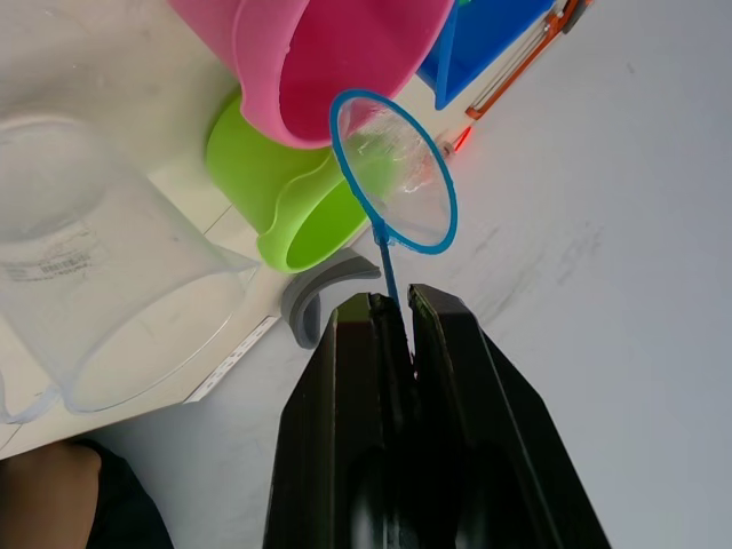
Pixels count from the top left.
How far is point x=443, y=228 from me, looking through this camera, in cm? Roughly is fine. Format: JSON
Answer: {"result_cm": 20}
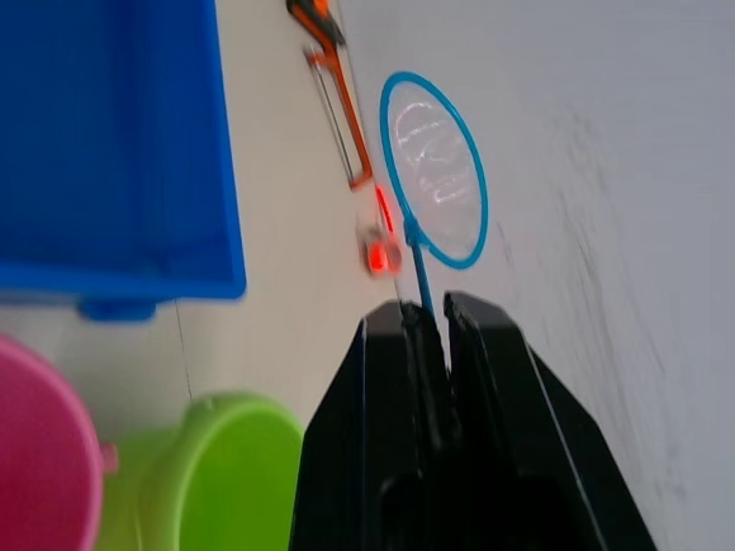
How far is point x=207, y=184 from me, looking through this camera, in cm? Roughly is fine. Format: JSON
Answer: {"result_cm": 25}
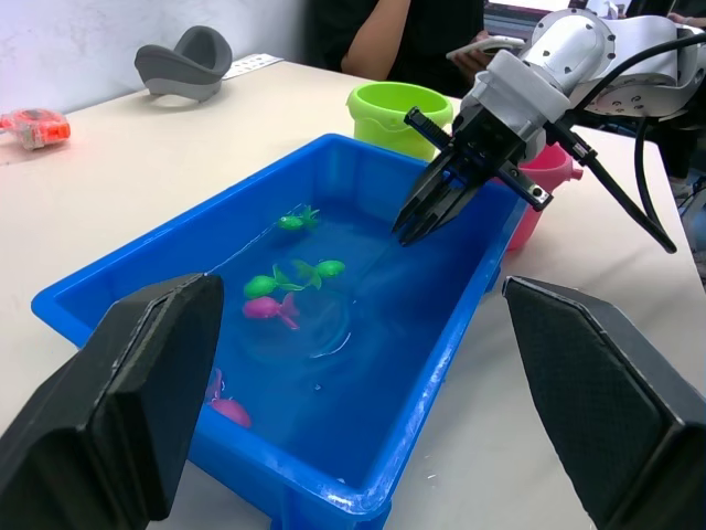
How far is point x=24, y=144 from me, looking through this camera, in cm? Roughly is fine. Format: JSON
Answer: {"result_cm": 53}
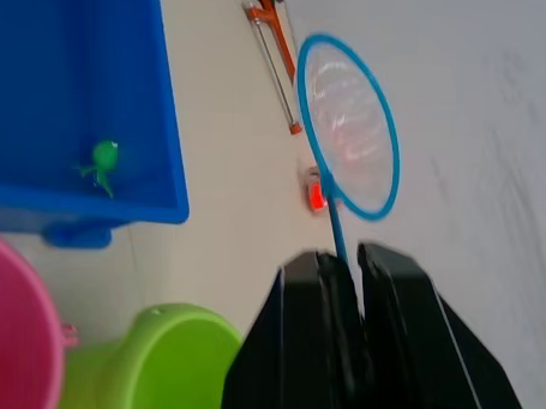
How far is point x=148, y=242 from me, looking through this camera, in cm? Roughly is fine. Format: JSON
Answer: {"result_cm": 34}
